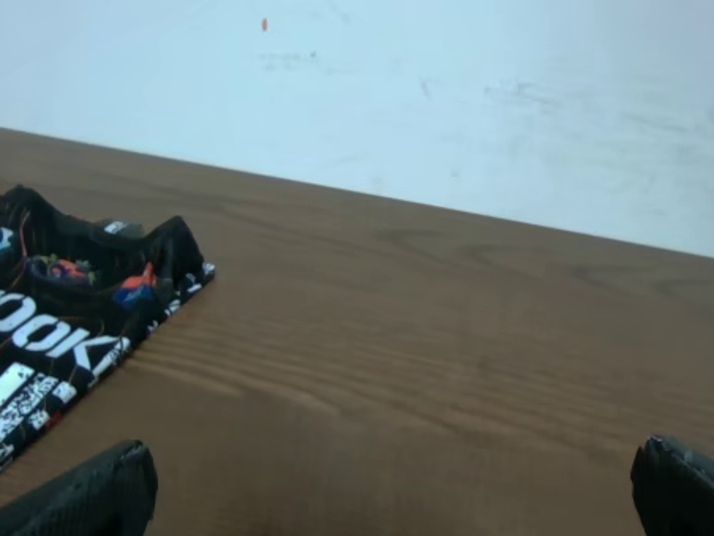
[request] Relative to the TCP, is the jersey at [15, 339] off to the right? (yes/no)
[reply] No
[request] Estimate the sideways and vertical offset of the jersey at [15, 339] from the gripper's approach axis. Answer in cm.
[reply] left by 22.3, then down by 8.7
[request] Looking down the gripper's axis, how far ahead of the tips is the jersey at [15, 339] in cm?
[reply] 18.2
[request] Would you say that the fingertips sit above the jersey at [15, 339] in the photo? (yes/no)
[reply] No
